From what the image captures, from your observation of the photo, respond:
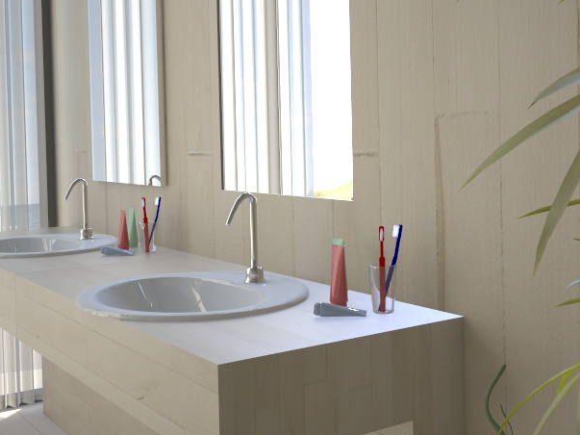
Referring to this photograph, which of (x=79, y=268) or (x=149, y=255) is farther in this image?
(x=149, y=255)

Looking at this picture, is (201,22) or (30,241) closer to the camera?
(201,22)

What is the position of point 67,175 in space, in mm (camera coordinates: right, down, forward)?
(-936, -181, 3697)

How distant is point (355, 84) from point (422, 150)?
0.90 feet

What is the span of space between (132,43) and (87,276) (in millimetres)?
978

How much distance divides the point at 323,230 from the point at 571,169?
1632 millimetres

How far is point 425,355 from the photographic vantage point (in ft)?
5.29

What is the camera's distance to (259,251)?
2335 mm

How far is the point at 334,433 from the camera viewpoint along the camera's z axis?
1.51m

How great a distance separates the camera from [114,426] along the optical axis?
9.78 ft

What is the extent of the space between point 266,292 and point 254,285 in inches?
3.9

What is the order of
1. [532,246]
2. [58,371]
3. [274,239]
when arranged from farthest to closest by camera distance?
[58,371], [274,239], [532,246]

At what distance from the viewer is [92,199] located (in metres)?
3.45

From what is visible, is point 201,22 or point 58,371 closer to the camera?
point 201,22

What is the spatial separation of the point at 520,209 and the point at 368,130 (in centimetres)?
48

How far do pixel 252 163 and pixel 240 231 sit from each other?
204 mm

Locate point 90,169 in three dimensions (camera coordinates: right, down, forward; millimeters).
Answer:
(-784, -191, 3446)

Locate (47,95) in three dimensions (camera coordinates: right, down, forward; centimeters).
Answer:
(-105, -53, 379)

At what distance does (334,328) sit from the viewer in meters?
1.60

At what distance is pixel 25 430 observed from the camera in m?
3.51

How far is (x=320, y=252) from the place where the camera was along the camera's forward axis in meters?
2.08

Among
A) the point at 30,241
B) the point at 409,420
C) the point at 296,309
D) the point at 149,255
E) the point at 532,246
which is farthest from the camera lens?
the point at 30,241

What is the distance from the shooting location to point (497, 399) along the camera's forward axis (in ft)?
5.24
